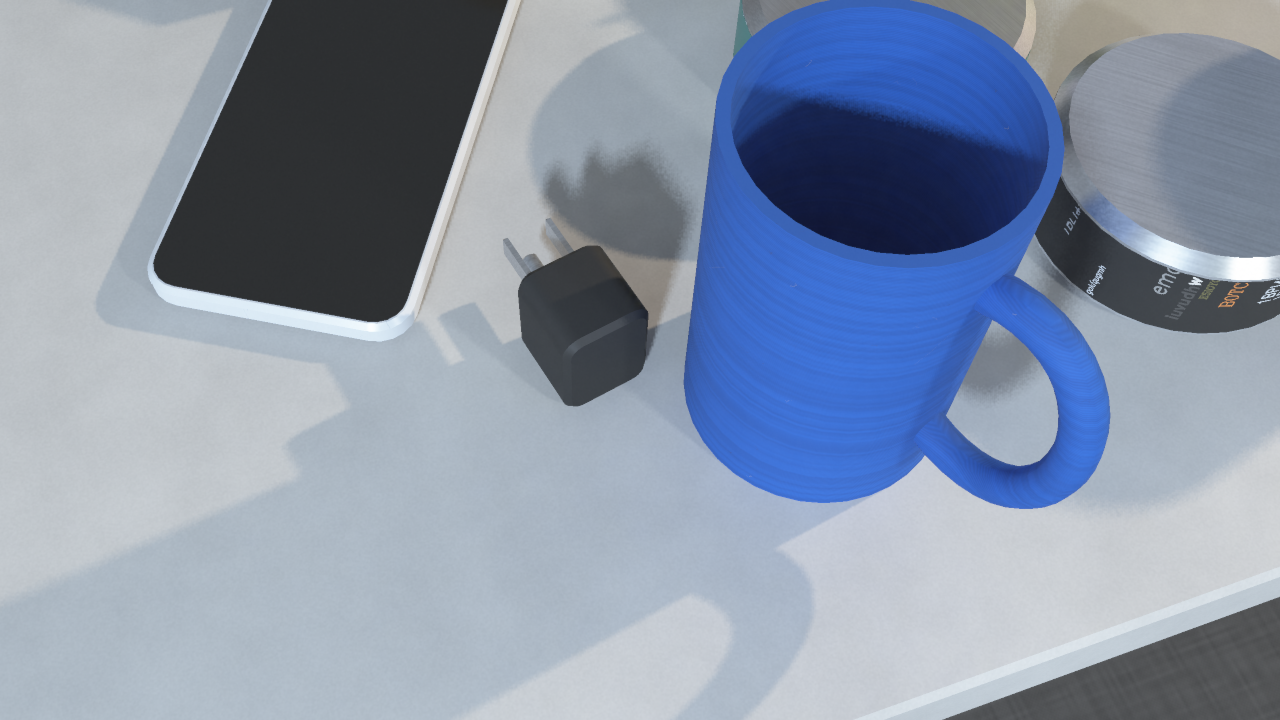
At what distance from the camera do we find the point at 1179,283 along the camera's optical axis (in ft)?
1.141

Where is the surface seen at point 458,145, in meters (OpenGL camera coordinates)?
(-0.052, 0.061, -0.385)

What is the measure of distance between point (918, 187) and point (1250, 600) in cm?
14.2

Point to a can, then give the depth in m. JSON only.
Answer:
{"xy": [1171, 183], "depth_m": 0.352}

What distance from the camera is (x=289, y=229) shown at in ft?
1.210

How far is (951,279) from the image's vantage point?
0.839 feet

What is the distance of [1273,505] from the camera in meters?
0.345

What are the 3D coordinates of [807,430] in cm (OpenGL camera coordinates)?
(3.9, -1.6, -30.9)

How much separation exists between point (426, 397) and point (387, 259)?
4.1 centimetres

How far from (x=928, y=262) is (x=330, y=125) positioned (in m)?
0.204

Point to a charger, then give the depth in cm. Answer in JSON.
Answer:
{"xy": [579, 319], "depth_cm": 32.8}

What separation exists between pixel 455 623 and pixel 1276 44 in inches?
12.32

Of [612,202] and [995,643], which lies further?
[612,202]

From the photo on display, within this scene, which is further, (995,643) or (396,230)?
(396,230)

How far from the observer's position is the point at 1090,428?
267 mm

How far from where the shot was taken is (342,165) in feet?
1.248

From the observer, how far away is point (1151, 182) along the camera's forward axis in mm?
352

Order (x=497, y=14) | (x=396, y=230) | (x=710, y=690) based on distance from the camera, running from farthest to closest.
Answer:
(x=497, y=14), (x=396, y=230), (x=710, y=690)

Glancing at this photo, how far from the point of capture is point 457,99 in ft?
1.292
